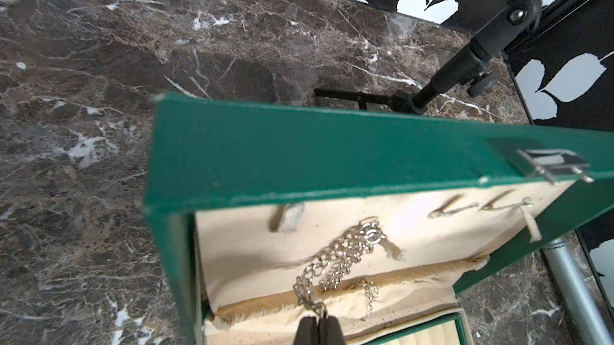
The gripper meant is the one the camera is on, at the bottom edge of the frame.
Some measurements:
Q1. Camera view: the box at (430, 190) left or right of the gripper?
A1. Right, judging by the image.

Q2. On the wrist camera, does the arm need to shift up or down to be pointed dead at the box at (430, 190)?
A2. Needs to go up.

